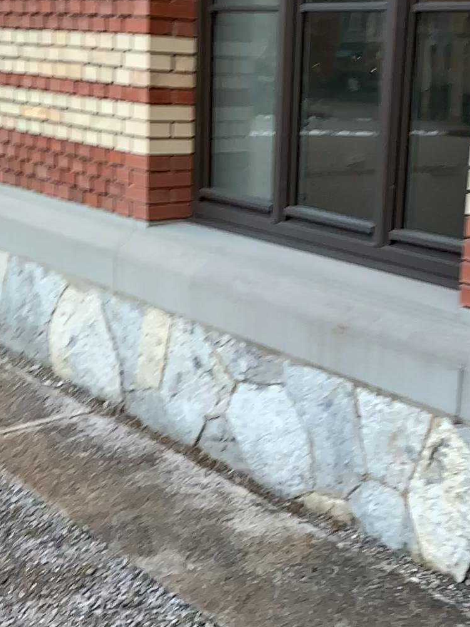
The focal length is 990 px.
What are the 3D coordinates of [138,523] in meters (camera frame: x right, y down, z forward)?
(-0.32, 0.71, 3.42)

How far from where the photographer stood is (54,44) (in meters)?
4.66

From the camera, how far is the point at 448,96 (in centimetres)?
324

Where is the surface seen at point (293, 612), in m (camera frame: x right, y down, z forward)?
(0.17, 0.86, 2.87)

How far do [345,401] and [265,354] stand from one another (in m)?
0.42

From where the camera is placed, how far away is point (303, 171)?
3.83m

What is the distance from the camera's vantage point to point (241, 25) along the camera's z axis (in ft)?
13.3

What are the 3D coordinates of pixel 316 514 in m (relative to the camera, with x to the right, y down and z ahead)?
(0.28, 0.69, 3.45)

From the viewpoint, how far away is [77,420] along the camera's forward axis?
14.1 ft

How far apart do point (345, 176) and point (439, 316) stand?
0.85 meters

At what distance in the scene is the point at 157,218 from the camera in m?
4.35

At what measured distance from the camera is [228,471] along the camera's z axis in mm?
3807

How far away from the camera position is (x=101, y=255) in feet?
14.4

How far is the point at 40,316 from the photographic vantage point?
487cm

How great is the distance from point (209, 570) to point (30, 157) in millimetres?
2633
